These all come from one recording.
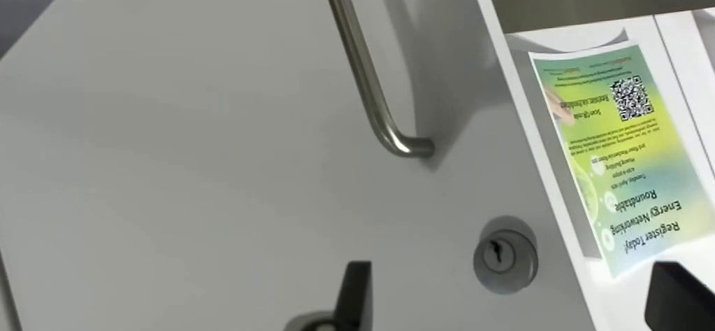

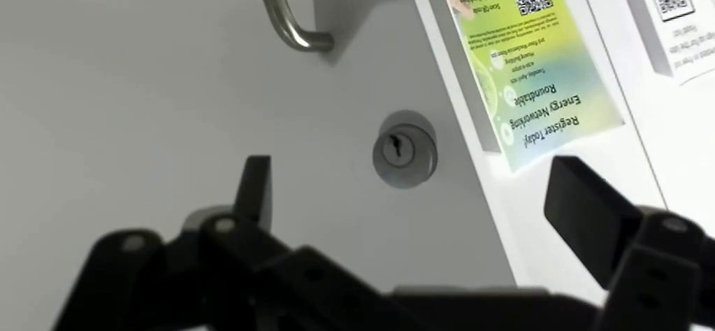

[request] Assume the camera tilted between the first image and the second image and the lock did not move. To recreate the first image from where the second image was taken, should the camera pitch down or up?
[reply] Up
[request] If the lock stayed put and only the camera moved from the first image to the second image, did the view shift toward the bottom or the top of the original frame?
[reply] The bottom
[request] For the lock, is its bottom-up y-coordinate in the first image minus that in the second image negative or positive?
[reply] Negative
